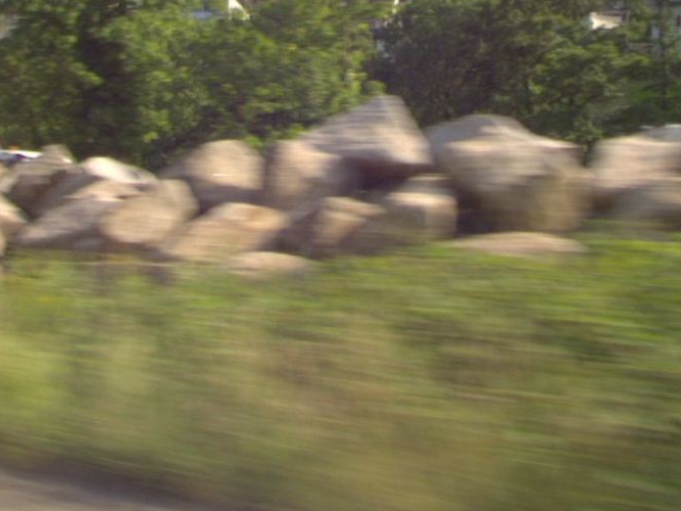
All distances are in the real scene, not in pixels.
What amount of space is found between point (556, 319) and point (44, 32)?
29.9m

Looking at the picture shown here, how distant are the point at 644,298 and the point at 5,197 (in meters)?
8.36

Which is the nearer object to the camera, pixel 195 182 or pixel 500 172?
pixel 500 172

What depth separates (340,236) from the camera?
27.7 feet

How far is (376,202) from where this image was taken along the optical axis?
30.5 feet

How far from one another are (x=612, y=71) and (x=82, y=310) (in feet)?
202

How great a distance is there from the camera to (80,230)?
32.1 ft

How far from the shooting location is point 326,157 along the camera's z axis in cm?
955

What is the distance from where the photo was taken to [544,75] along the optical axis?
65.6 m

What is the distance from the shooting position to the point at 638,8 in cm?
6679

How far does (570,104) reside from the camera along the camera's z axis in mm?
68882

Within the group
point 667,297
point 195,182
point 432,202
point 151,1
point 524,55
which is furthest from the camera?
point 524,55

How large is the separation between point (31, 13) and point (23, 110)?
5134 millimetres

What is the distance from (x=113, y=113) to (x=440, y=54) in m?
44.7

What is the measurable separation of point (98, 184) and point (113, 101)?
829 inches

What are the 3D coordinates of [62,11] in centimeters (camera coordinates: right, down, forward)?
(-806, -680, 2818)

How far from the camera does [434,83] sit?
71786 mm

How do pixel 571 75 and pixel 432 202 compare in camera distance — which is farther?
pixel 571 75

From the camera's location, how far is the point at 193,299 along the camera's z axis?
5.86 m

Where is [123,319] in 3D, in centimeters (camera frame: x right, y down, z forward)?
(-129, 36, 594)

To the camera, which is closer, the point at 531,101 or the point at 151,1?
the point at 151,1

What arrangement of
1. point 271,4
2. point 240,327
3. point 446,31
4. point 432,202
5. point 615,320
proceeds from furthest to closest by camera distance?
point 446,31
point 271,4
point 432,202
point 240,327
point 615,320

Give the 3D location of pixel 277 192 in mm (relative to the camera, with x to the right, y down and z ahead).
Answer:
(-588, -560, 9186)
